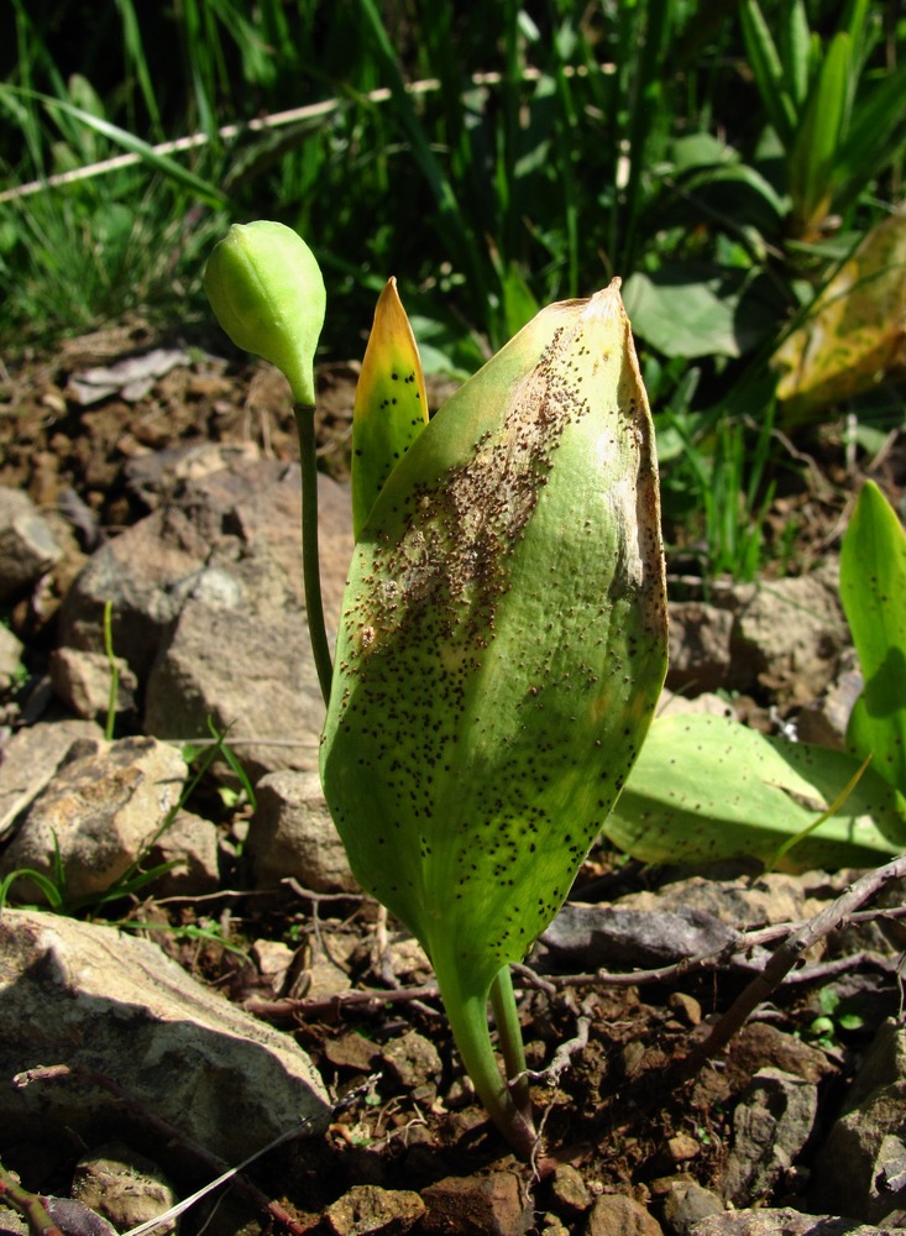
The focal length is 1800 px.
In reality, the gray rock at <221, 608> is 0.068 meters wide.
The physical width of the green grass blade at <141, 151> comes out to 0.004 meters.
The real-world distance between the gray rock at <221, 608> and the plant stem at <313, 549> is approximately 0.136 meters.
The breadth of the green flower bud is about 0.016 meters.
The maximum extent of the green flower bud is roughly 0.028 meters.
